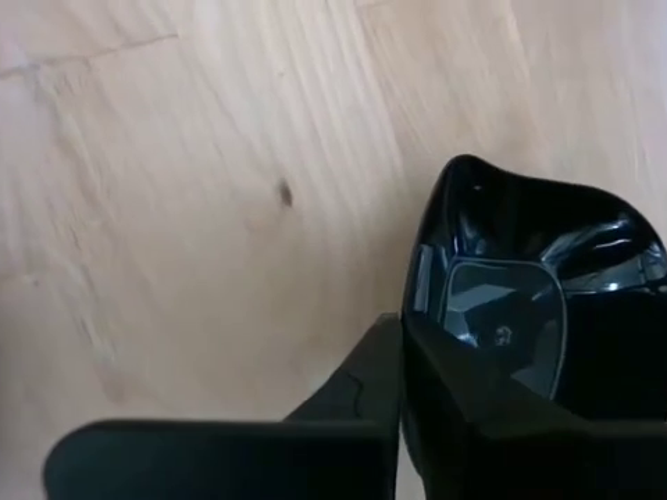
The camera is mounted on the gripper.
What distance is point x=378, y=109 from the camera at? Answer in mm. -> 131 millimetres
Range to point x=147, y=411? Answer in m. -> 0.123 metres
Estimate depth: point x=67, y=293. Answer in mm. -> 119 millimetres
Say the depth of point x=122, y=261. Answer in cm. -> 12.1 centimetres
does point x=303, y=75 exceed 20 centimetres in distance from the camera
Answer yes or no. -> no
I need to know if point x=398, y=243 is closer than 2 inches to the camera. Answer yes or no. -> no
